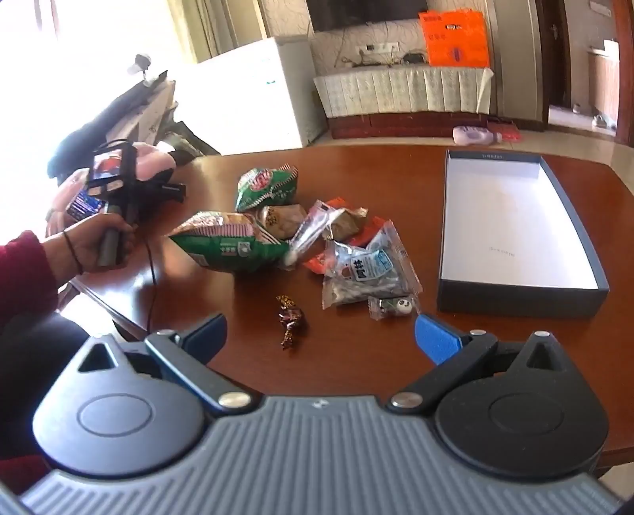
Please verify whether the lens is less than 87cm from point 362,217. yes
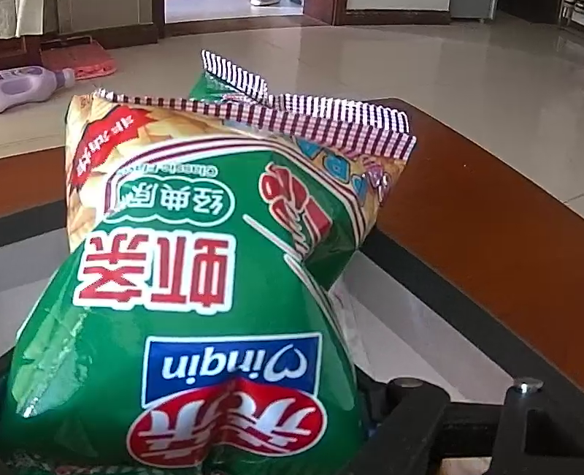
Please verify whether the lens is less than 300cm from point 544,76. yes
